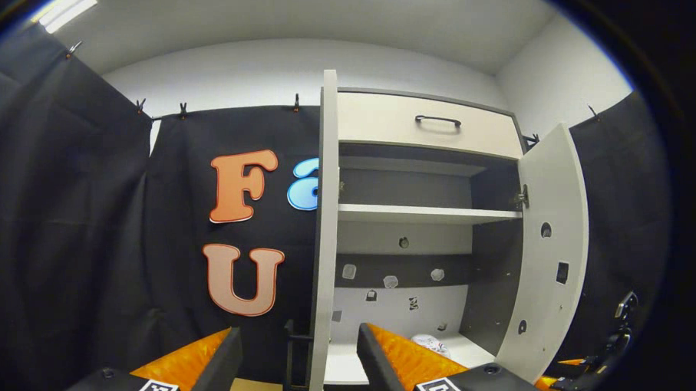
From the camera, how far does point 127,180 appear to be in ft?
2.235

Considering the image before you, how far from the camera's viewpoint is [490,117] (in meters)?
0.601

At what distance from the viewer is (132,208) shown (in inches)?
27.36

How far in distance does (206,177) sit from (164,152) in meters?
0.271

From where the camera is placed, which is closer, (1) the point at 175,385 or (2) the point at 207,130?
(1) the point at 175,385

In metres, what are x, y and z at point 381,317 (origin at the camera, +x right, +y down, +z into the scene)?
(0.132, 0.454, 0.728)

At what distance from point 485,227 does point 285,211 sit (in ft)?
2.332

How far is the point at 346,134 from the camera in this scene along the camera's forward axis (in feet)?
1.727

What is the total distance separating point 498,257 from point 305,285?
0.670 meters

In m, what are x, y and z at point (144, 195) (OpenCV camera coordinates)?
(-0.835, -0.021, 0.765)

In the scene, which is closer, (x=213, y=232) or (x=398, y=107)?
(x=398, y=107)

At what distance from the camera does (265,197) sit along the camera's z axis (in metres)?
0.879

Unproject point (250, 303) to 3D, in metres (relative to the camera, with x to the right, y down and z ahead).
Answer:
(-0.350, 0.456, 0.776)

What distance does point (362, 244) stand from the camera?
766 mm

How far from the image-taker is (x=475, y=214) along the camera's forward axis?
0.506 m

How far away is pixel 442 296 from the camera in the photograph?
767mm

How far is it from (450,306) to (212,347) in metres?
0.892

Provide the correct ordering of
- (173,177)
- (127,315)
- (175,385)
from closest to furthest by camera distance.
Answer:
(175,385) → (127,315) → (173,177)

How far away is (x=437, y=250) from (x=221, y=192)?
0.844 metres

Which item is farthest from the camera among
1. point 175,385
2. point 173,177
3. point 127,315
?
point 173,177

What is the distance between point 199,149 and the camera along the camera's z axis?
0.900m

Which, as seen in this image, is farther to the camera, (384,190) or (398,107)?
(384,190)

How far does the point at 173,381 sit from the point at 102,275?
89.4 cm
